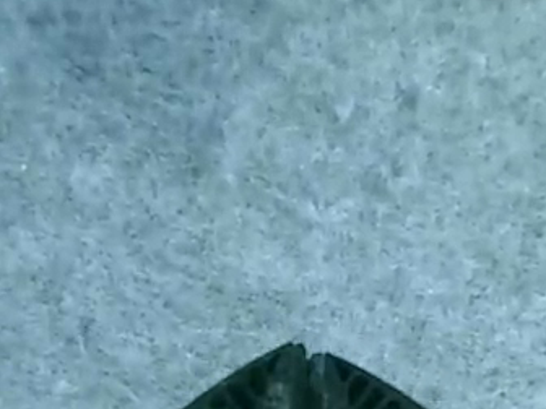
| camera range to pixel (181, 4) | 155 millimetres |
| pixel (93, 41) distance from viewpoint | 160 millimetres |
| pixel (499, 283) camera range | 164 millimetres |
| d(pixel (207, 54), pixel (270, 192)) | 32 millimetres |
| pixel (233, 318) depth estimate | 175 millimetres |
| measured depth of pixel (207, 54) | 158 millimetres |
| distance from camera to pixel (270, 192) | 165 millimetres |
